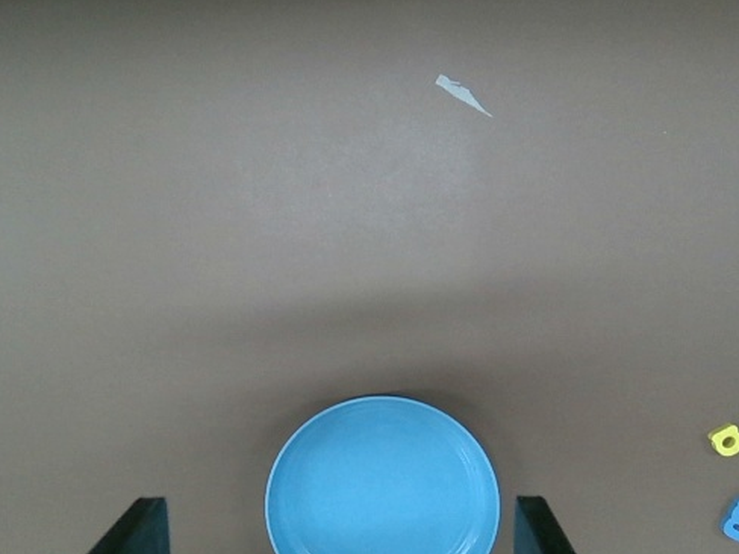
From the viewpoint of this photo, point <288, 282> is 50.5 centimetres away.
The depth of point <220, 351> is 51.2 centimetres.
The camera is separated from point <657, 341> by 50.0 centimetres.
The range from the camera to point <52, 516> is 52.8 centimetres.
